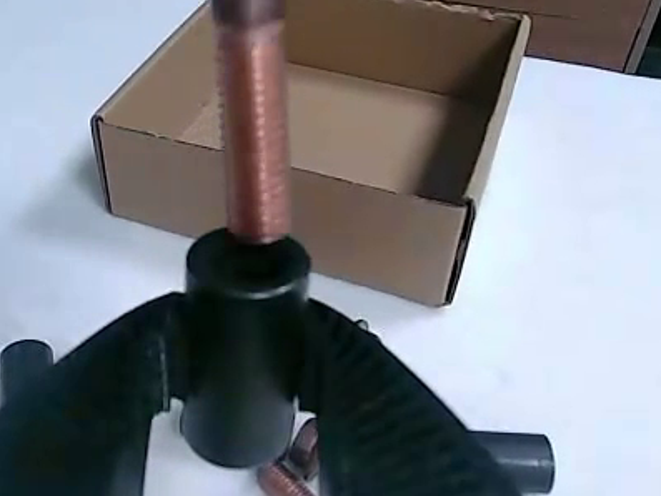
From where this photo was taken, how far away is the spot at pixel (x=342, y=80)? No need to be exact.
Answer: 41 centimeters
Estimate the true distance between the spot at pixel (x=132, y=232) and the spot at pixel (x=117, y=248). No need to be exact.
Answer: 1 centimeter
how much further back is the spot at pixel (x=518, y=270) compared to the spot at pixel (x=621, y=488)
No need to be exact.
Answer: 7 centimeters
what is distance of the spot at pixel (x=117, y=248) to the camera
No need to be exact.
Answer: 31 centimeters
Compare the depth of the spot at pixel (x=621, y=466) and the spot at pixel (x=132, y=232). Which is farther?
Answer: the spot at pixel (x=132, y=232)
